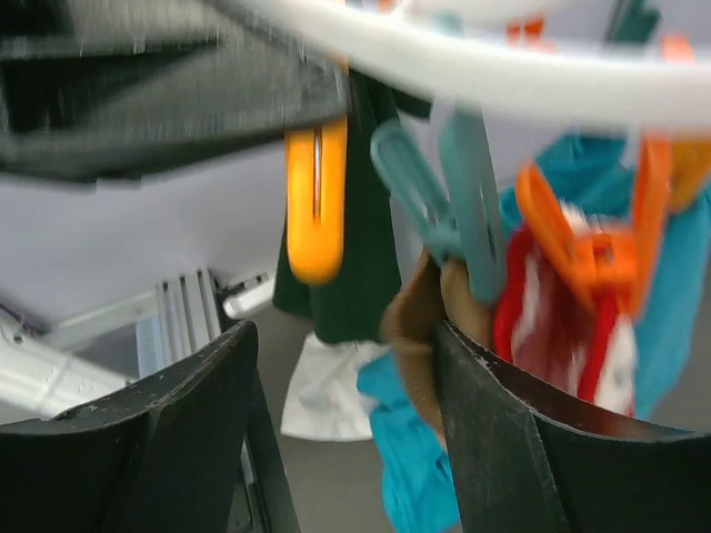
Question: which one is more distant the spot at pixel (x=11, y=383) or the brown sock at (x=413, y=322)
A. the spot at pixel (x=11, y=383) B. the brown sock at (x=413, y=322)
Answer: A.

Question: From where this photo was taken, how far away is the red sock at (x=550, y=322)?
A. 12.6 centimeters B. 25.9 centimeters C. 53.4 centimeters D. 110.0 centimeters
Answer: A.

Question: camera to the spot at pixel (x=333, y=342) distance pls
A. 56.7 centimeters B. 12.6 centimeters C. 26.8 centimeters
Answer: A.

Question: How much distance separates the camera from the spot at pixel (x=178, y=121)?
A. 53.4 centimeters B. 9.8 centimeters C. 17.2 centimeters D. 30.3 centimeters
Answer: B.

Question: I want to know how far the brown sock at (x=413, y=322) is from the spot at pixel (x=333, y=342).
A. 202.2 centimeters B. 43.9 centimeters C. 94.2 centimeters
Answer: B.

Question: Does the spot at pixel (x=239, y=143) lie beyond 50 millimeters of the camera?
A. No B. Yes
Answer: B.

